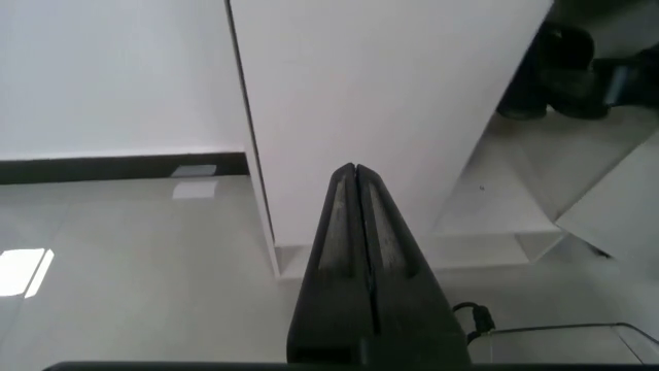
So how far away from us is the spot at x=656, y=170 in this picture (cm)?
Around 37.7 cm
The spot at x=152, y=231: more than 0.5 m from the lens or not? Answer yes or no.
Yes
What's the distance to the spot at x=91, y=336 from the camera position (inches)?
Around 20.3 in
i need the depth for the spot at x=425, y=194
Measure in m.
Around 0.407 m
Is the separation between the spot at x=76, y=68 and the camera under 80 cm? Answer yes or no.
Yes
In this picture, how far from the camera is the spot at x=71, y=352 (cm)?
Around 49.8 cm
